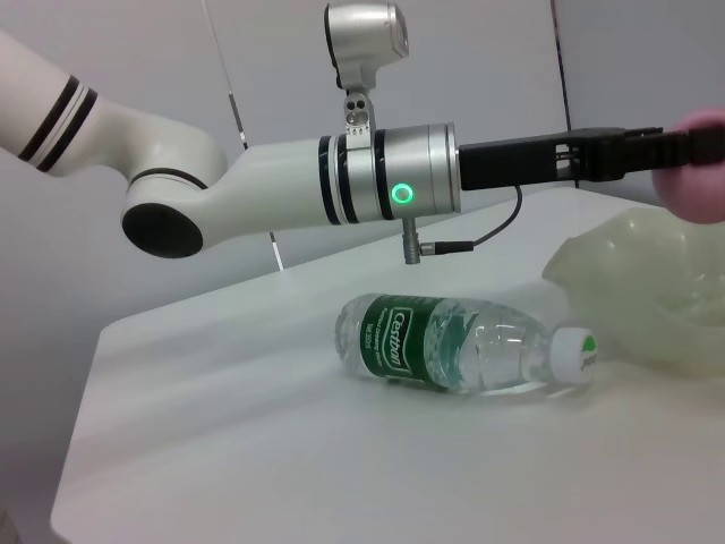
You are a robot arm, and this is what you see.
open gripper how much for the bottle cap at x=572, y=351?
Probably around 2.7 cm.
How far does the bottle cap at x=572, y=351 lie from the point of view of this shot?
The depth is 39.7 cm.
